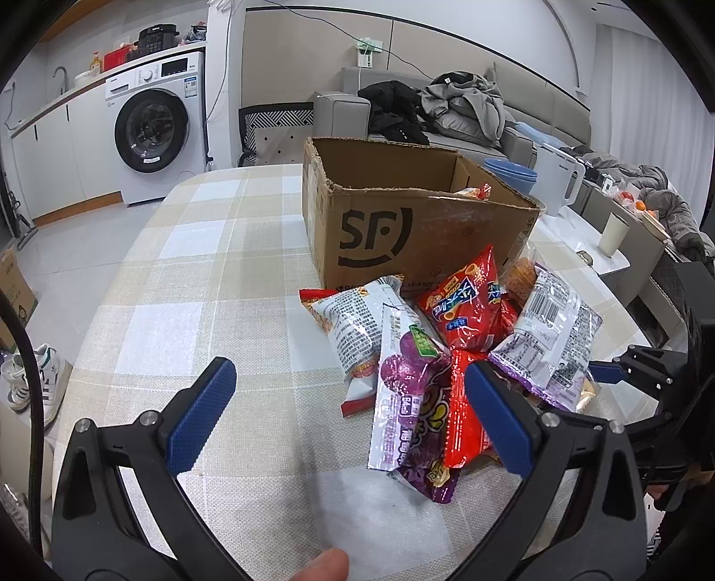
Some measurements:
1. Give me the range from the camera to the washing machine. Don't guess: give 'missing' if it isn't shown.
1508 millimeters
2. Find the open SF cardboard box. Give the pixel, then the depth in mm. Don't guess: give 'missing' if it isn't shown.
402,233, 266 millimeters
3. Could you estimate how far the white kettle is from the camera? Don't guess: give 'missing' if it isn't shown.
967 millimeters
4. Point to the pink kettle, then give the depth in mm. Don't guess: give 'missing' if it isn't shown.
missing
